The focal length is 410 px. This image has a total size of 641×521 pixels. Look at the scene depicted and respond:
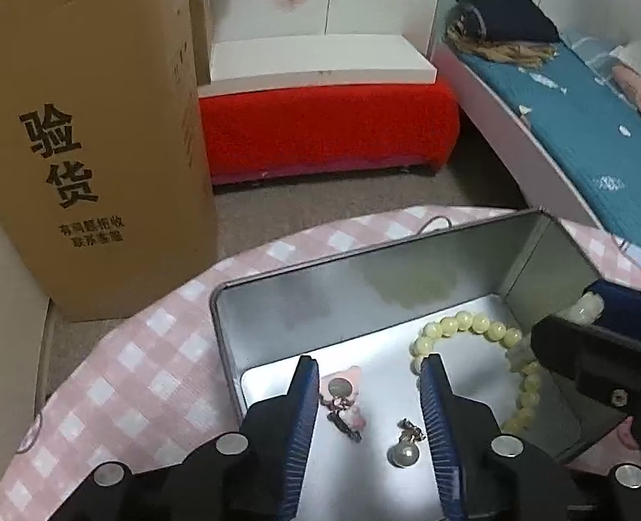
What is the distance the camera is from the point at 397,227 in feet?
0.801

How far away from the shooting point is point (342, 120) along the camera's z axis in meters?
1.126

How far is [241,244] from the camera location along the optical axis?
1.178 m

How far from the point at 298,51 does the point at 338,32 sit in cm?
22.4

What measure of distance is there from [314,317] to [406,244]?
0.156ft

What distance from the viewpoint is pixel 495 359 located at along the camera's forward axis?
0.186 metres

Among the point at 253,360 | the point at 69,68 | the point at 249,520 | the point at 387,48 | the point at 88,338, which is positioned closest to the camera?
the point at 249,520

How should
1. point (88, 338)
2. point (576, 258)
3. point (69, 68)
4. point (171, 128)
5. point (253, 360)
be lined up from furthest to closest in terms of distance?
point (88, 338) > point (171, 128) > point (69, 68) > point (253, 360) > point (576, 258)

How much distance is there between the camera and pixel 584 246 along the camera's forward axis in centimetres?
24.1

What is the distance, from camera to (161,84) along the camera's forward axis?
1.974ft

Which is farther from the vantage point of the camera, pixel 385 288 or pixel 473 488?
pixel 385 288

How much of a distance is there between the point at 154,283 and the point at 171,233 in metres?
0.170

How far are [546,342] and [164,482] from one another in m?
0.113

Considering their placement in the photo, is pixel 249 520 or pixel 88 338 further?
pixel 88 338

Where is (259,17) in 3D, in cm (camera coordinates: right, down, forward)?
(-21.8, -78.4, 118.0)

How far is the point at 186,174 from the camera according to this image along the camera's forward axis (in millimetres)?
771

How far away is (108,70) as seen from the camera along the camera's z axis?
0.540 metres

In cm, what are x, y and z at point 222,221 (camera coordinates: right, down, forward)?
(-29.5, -11.7, 122.9)

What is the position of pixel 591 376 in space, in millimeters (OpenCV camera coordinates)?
(72, 32, 91)

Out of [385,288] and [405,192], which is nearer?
[385,288]

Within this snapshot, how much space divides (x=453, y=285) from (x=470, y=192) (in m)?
1.264

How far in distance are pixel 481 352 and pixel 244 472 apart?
0.147 meters

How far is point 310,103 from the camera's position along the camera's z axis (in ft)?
3.495
